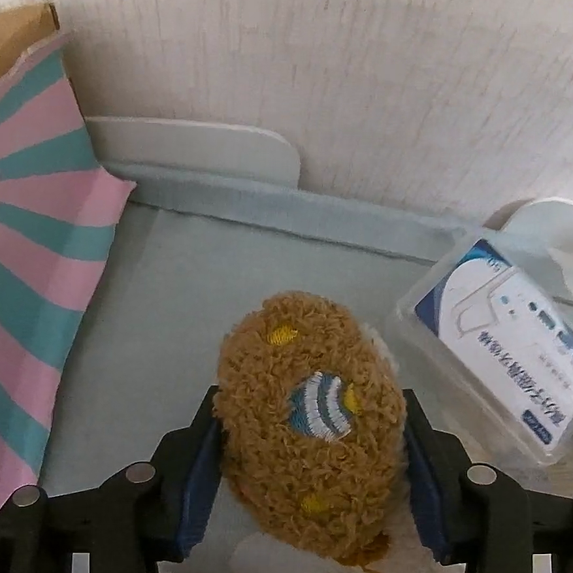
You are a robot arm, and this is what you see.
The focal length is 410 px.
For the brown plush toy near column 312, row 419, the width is 45 millimeters.
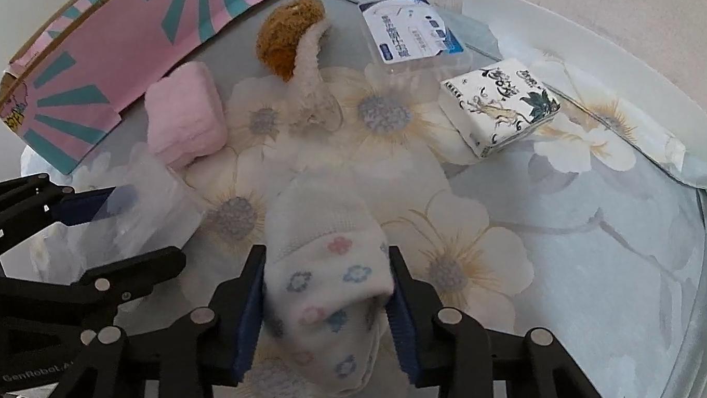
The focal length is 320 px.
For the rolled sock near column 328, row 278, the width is 39 millimeters.
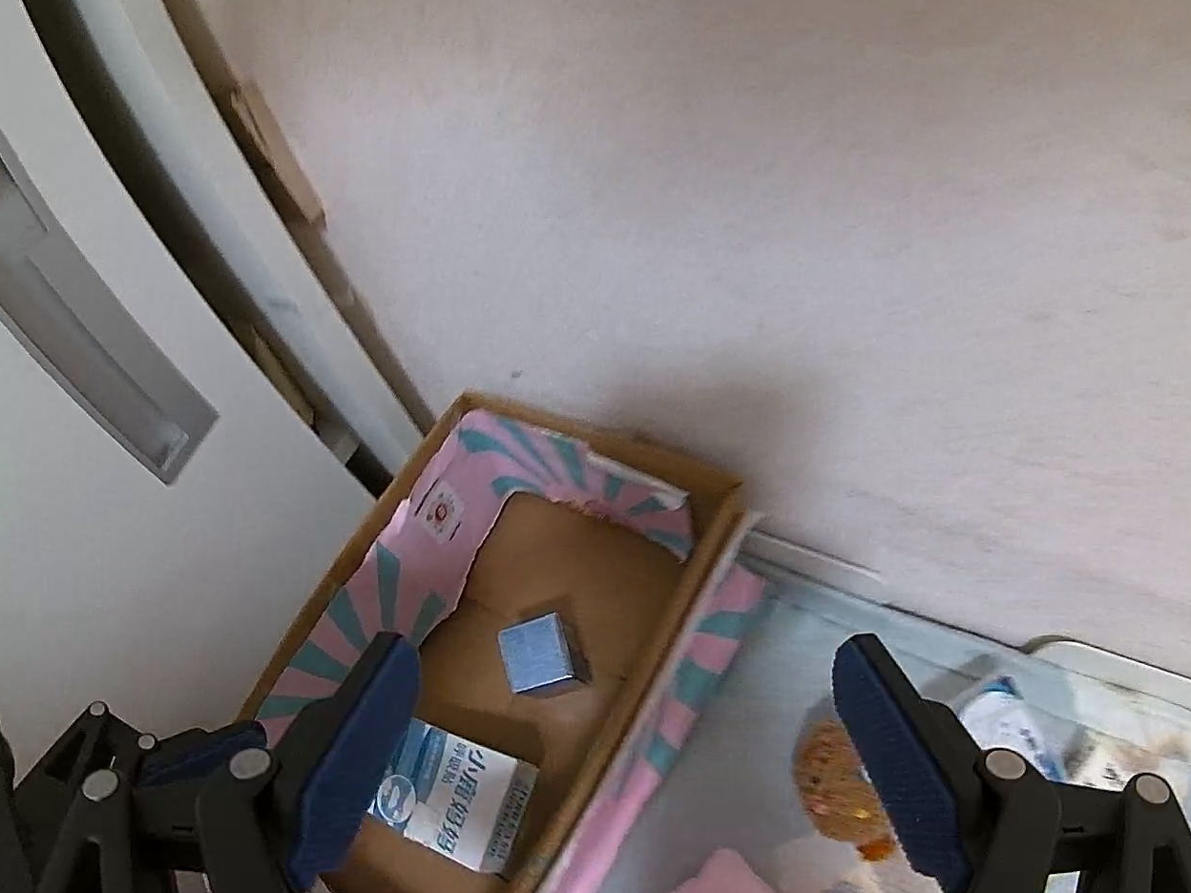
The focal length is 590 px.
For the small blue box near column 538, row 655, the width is 41 millimeters.
